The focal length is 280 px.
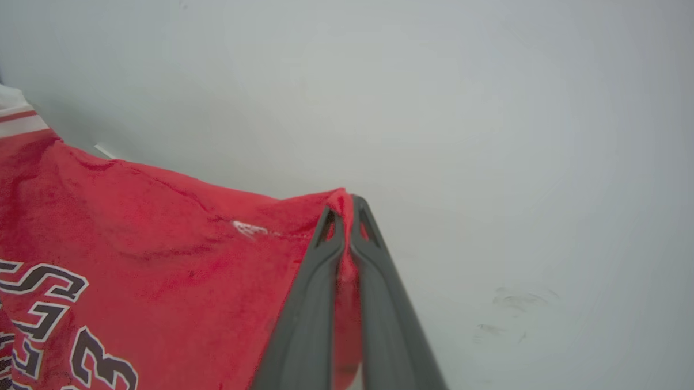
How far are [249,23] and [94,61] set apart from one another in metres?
0.412

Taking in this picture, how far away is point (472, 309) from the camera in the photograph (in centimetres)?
54.4

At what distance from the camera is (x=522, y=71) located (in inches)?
12.95

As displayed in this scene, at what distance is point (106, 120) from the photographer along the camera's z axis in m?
0.631

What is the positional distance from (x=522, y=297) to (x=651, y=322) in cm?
19.4

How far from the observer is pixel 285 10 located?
0.386m

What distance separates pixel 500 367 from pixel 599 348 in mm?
188

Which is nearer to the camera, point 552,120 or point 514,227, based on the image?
point 552,120

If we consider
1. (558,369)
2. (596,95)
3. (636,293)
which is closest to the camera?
(596,95)

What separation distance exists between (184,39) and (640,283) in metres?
0.821

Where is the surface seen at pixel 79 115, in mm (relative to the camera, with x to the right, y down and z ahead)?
(-662, -195, 661)

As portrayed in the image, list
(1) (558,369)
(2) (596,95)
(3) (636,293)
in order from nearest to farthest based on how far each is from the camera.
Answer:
(2) (596,95), (3) (636,293), (1) (558,369)

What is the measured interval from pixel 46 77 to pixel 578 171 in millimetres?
1107

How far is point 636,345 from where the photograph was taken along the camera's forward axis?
0.464 meters

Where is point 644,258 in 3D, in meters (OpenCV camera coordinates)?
(0.423, 0.091, 0.389)

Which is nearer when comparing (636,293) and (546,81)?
(546,81)

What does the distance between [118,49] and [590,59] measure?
2.486ft

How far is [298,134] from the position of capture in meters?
0.478

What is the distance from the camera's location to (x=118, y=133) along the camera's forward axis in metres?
0.637

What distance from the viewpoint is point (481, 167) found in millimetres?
404

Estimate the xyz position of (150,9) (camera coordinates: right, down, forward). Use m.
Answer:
(-0.335, -0.317, 0.456)

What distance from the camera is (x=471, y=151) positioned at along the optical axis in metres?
0.398
